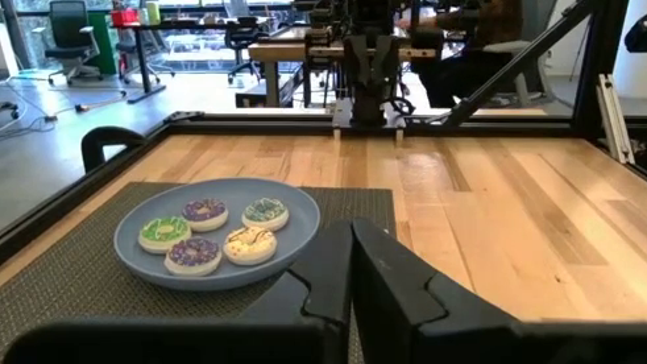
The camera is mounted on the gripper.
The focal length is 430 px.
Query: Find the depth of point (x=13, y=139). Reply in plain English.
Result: The depth of point (x=13, y=139) is 130.9 inches.
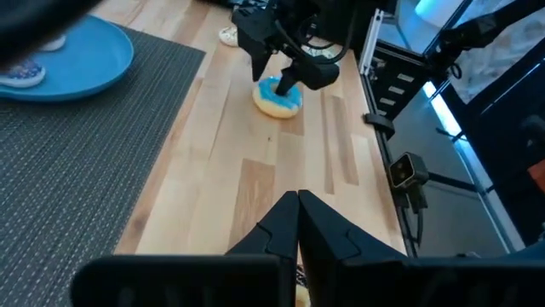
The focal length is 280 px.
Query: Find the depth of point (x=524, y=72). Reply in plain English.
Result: The depth of point (x=524, y=72) is 74.7 inches.
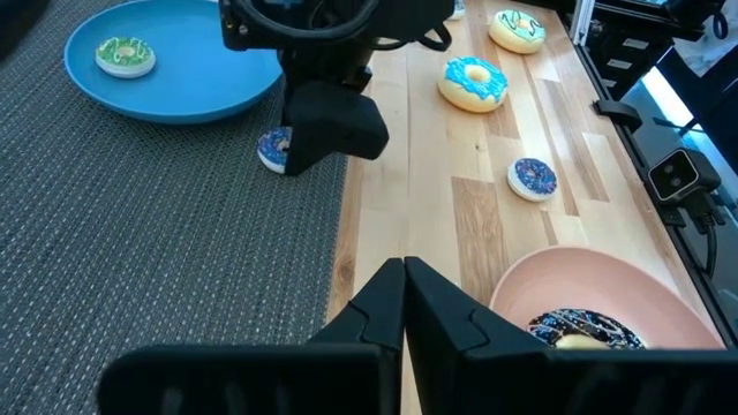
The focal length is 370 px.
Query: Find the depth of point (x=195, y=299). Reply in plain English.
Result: The depth of point (x=195, y=299) is 10.1 inches.
